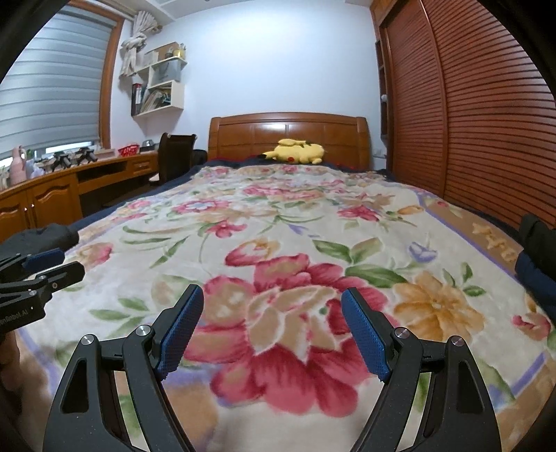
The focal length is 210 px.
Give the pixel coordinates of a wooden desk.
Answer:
(45,198)

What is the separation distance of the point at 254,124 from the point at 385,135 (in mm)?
1184

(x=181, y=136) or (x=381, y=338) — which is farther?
(x=181, y=136)

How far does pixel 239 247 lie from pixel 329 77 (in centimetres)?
192.4

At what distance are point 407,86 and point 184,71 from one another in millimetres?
2053

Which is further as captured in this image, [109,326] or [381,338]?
[109,326]

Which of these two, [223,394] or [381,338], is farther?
[223,394]

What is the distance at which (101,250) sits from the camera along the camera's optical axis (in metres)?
0.38

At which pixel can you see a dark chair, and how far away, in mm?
(173, 153), 1280 mm

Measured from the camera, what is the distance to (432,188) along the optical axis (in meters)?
0.86

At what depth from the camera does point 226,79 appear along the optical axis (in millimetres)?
1661

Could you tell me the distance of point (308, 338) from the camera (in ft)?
0.65

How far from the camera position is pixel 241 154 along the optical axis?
178.2 centimetres

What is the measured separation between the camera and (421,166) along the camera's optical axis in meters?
0.97

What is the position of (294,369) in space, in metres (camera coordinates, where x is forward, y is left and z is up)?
(0.162, -0.020, -0.124)

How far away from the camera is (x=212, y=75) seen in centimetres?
165.3

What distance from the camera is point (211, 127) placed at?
5.876ft

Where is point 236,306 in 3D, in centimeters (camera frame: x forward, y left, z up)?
(25.4, 4.5, -9.5)

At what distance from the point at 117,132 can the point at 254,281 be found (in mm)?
2140
